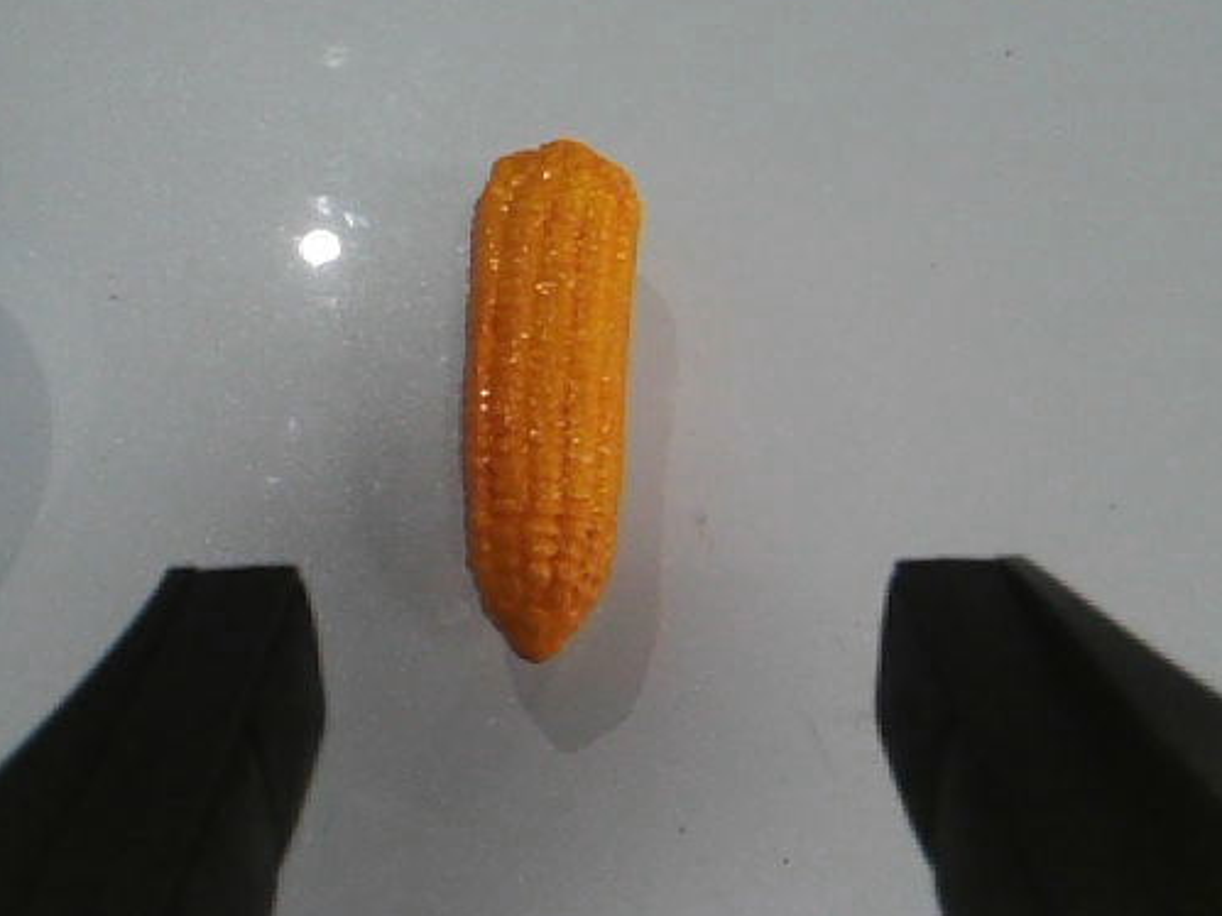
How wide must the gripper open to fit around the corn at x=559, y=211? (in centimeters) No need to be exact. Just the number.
4

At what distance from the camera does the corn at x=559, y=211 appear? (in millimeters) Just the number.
313

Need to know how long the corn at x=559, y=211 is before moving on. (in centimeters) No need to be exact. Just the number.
13

